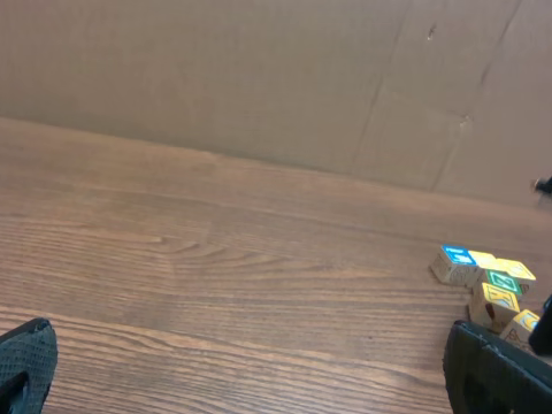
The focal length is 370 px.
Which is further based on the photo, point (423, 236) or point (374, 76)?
point (374, 76)

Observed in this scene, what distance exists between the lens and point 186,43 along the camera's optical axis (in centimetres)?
54.1

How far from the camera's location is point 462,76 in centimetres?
56.6

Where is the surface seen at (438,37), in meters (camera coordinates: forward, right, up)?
(0.540, 0.226, 0.237)

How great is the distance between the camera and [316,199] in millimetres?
541

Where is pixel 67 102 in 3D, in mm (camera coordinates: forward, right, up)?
(585, -343, 171)

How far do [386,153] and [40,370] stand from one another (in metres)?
0.606

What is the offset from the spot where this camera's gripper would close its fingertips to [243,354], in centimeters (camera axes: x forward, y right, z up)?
(19.3, -1.7, -8.1)

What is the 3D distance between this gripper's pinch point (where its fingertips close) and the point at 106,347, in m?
0.217

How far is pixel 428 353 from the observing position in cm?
33.1

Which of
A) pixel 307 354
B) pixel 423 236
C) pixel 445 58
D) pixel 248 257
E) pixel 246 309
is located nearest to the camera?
pixel 307 354

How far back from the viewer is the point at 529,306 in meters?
0.421

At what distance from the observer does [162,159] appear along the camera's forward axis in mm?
555

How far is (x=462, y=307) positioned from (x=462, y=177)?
31.6cm

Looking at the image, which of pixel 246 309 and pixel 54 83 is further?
pixel 54 83

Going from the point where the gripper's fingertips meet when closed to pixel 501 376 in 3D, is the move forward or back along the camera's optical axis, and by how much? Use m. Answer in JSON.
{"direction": "back", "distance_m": 0.022}

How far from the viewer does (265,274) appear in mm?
375

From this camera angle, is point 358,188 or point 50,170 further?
point 358,188

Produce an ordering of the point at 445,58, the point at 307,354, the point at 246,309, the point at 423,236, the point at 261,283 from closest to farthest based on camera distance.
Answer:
the point at 307,354, the point at 246,309, the point at 261,283, the point at 423,236, the point at 445,58

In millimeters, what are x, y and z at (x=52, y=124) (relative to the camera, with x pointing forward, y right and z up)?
(597, -377, 139)

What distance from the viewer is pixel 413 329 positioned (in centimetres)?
35.2

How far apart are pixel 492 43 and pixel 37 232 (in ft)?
2.059

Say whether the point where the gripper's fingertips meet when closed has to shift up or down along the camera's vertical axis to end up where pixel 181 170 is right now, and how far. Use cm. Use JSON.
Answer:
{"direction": "up", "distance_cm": 8.7}

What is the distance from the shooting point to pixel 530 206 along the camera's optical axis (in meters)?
0.672

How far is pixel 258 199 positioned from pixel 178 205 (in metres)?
0.109

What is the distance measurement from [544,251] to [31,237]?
2.102ft

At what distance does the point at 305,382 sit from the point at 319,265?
14.8 centimetres
